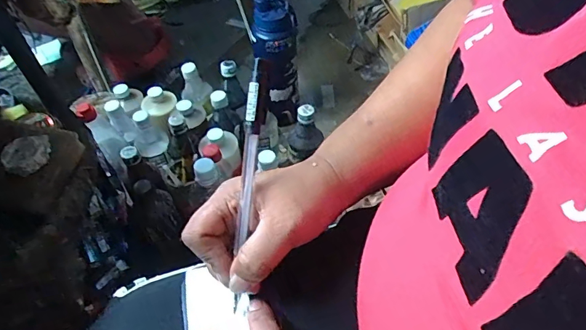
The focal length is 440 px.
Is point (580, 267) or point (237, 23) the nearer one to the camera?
point (580, 267)

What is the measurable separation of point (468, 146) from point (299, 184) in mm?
136

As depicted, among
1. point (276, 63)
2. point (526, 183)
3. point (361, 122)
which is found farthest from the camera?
point (276, 63)

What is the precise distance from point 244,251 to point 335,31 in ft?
3.450

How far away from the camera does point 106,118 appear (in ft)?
2.612

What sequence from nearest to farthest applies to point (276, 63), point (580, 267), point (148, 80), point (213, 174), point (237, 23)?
point (580, 267) < point (213, 174) < point (276, 63) < point (148, 80) < point (237, 23)

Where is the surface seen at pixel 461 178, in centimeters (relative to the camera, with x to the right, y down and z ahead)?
(6.8, 0.5, 17.7)

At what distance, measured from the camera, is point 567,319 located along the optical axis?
0.126m

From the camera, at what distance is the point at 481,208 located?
0.536ft

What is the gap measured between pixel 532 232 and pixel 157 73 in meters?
1.136

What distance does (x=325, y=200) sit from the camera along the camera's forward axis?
0.294m

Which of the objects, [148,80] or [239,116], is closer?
[239,116]

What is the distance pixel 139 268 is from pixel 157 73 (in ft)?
1.987

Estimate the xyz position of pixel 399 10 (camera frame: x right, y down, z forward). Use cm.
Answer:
(24.8, -35.9, 103.0)

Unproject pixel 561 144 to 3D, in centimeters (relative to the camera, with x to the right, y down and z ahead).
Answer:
(8.4, -0.6, 13.8)

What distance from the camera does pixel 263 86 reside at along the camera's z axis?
0.891 meters

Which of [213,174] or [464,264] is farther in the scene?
[213,174]

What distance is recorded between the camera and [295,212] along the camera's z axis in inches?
10.88

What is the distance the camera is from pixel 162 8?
53.67 inches

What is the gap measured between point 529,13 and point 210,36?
1.205m

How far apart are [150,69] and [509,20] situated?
1.073 m

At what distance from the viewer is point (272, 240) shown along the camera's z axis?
268 mm

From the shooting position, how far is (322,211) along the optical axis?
0.292 metres
